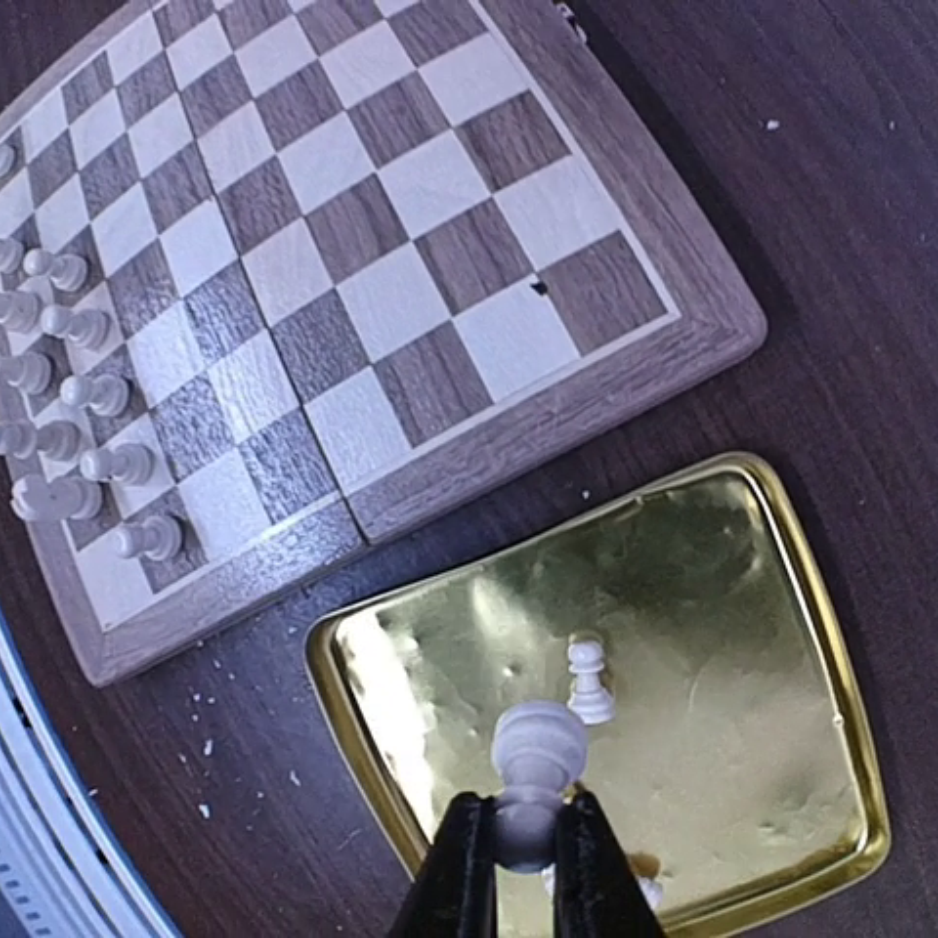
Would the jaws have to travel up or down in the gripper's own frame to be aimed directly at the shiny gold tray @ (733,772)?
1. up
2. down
2
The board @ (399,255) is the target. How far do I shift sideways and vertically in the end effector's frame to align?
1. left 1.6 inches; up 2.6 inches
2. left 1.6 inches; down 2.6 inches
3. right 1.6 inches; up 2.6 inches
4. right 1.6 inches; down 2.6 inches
1
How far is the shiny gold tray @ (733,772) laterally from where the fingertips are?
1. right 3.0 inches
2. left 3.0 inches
1
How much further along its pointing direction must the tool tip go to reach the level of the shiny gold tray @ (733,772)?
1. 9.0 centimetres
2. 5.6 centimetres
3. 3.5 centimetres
1
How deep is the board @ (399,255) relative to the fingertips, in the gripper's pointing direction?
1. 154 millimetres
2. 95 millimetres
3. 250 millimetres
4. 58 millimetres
1
